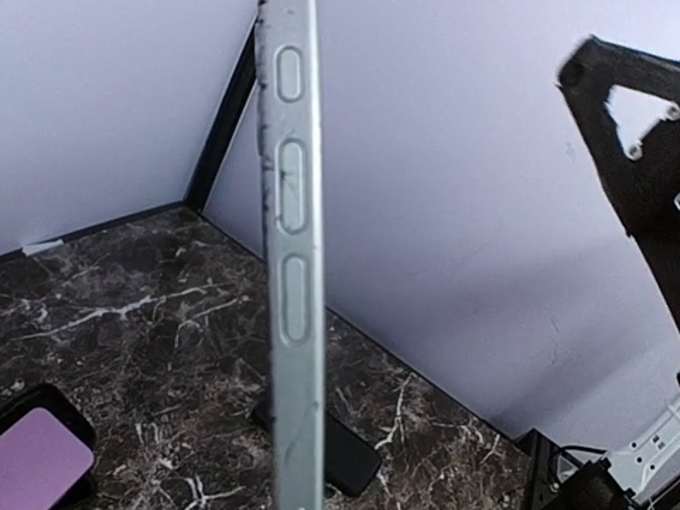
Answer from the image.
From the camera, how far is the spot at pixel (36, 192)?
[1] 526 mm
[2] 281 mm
1
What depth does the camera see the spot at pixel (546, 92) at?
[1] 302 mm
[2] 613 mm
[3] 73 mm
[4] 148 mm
2
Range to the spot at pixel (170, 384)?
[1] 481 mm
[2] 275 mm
1
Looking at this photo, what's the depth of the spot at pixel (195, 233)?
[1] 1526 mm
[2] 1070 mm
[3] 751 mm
3
